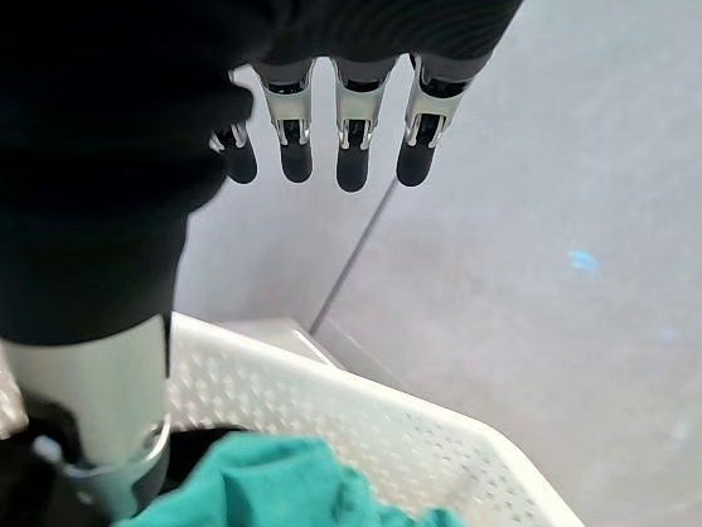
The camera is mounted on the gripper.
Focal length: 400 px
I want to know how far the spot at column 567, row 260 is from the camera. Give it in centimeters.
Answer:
56.9
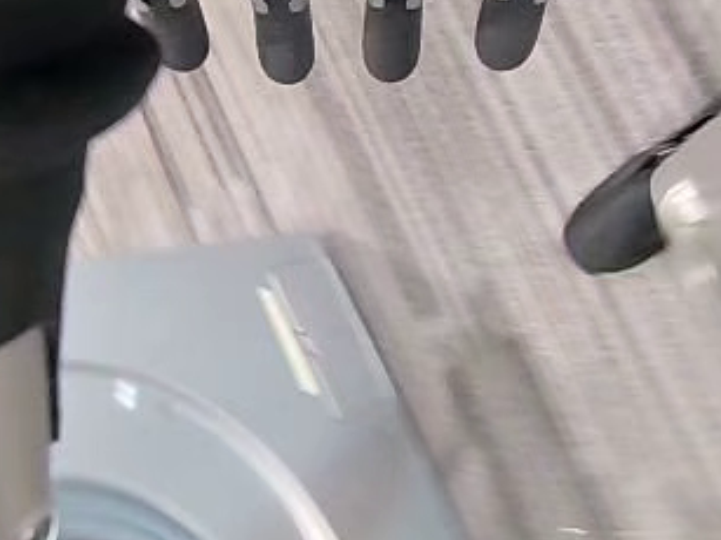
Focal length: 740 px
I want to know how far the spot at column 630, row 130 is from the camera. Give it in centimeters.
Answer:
57.4
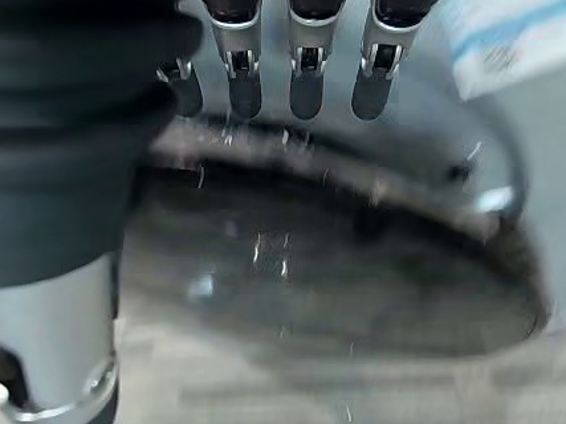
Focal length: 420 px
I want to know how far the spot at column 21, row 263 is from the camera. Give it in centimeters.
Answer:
6.0
